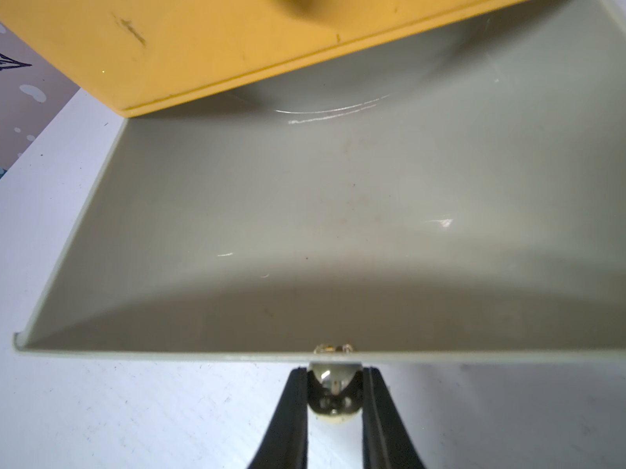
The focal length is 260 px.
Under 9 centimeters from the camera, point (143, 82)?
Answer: no
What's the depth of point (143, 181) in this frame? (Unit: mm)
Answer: Depth: 138 millimeters.
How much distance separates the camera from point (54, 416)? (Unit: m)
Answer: Somewhere near 0.209 meters.
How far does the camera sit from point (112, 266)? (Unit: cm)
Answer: 12.1 centimeters.
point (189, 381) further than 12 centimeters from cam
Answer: yes
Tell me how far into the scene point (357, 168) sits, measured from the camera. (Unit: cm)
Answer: Roughly 14.3 centimeters from the viewpoint.
